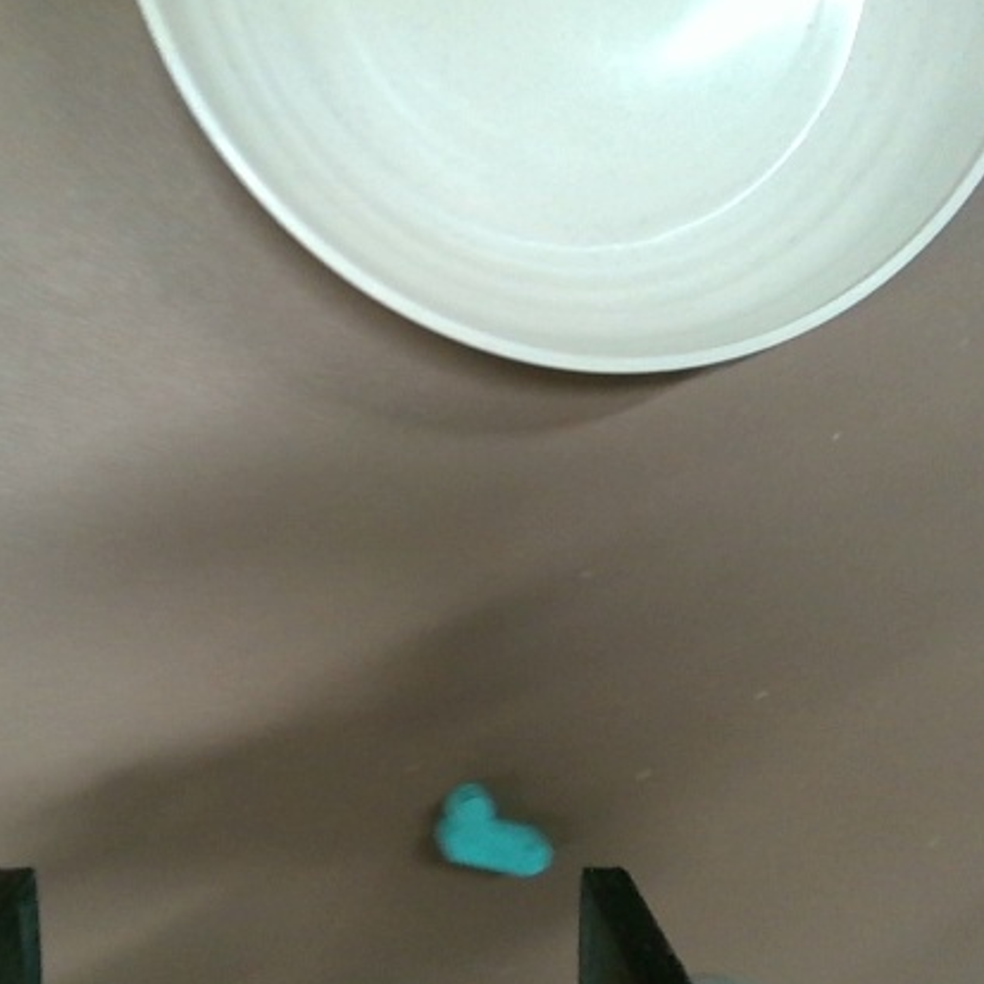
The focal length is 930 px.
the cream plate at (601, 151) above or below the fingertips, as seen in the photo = above
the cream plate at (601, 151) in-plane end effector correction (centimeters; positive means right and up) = (6.2, 14.5)
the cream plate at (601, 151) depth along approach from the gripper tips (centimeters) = 5.4
